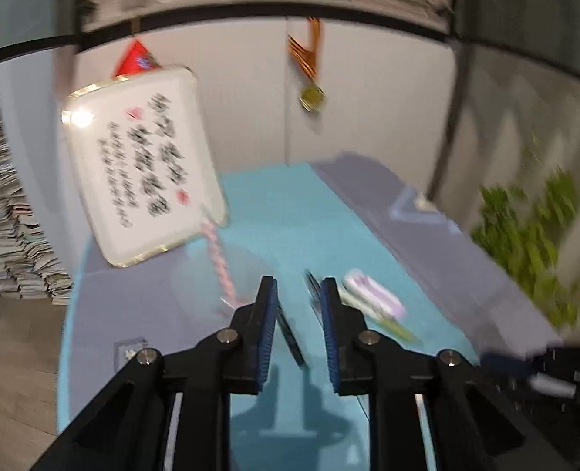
Query: Depth of the spot at pixel column 310, row 321 from the viewer, in cm? No need to be exact.
Result: 27
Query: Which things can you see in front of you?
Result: I can see a white board with dark and red characters, a translucent cup, several pens, a white and purple object, a hanging medal, green leaves, a stack of papers and black gripper parts.
Query: Give me the depth of the spot at pixel column 316, row 389. [cm] No need to be exact.
Result: 21
Query: Depth to the black pen @ column 291, row 336, please. [cm] No need to be exact.
Result: 25
Query: I'm wondering how far the spot at pixel column 94, row 295 is from the black pen @ column 291, row 336. [cm] No need to be exact.
Result: 25
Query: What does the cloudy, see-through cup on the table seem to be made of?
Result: Translucent plastic
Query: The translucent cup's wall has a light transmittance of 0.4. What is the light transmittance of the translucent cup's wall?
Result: The light transmittance of the cup's wall is 0.4.
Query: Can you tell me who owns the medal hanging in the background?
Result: I can't tell who owns it
